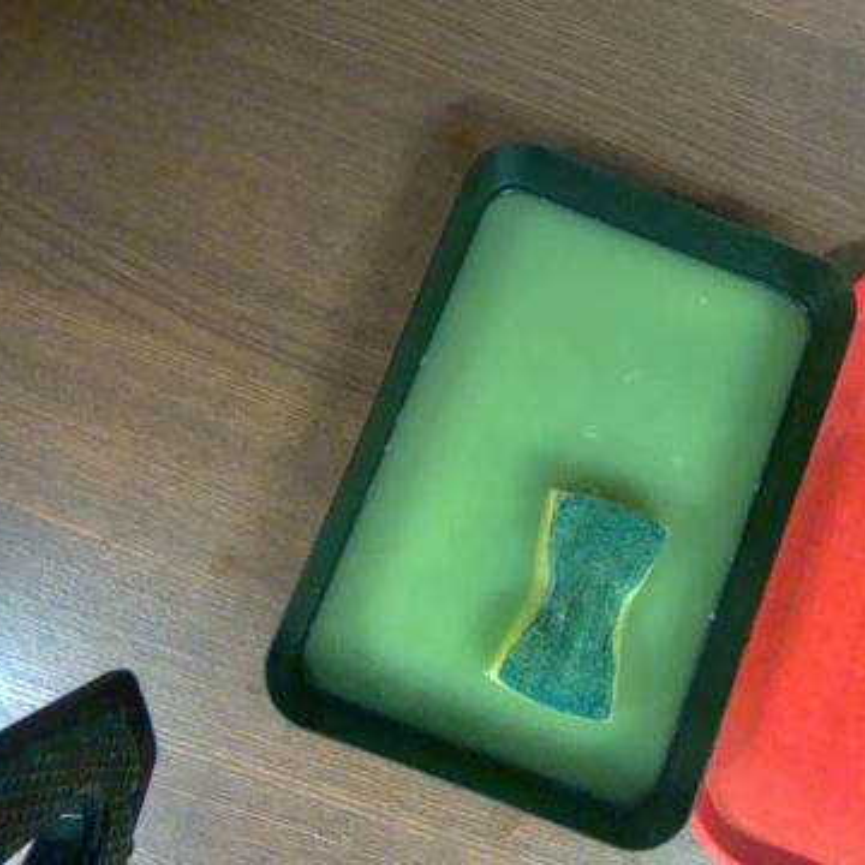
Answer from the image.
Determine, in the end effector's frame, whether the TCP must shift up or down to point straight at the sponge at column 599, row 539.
down
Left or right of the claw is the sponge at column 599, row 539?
right
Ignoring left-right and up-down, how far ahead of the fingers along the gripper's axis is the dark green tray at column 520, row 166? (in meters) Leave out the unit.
0.313
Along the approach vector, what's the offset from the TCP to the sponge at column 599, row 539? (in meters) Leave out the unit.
0.227
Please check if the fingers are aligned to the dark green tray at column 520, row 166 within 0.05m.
Yes
